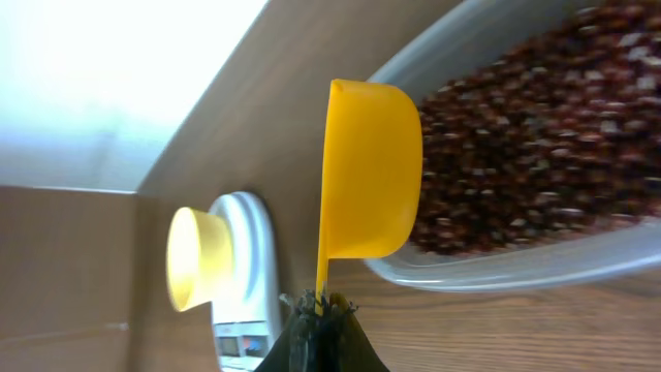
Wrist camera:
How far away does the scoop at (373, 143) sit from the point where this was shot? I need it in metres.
Roughly 0.103 metres from the viewpoint.
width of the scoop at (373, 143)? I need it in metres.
Around 0.030 metres across.
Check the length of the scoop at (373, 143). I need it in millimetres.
Approximately 58 millimetres.
